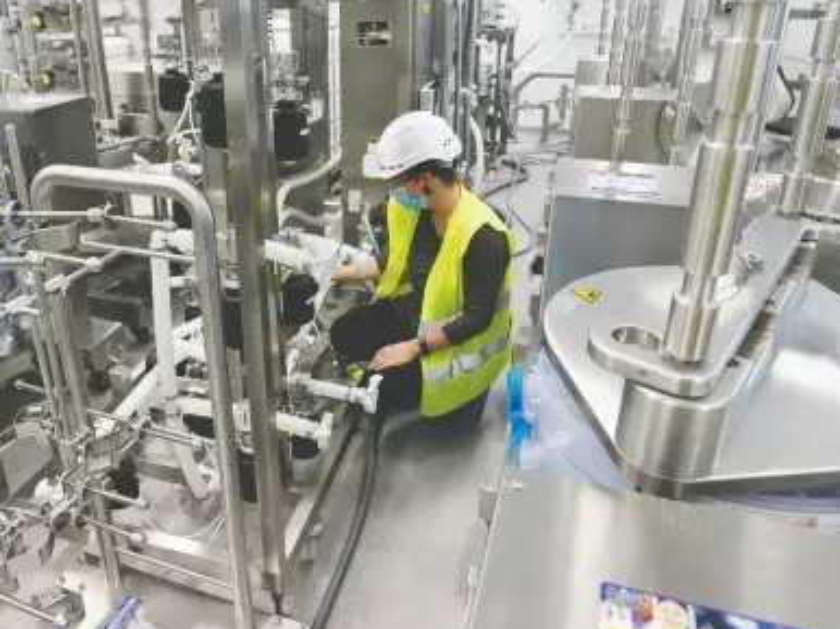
Work out how far the white hard hat at (412, 144) is from the camera's viewpoint. Roughly is fine.
8 feet.

What's the z-distance of the stainless steel pipe at (212, 336) from the camera? Roughly is fine.
6 feet.

Depth of the metal tubing at (249, 247) from the viewer? Roughly is fine.
6 feet.

What's the distance to the dark trousers at (397, 379) from the camera position? Roughly is fine.
10 feet.

what is distance of the spot at (571, 580) to the camera
Roughly is fine.
4 feet.

Is the camera more than 8 feet away from the spot at (773, 403)? Reply YES or NO.
NO.

How far from the camera would you say the spot at (734, 120) is? Roughly is fine.
3 feet.

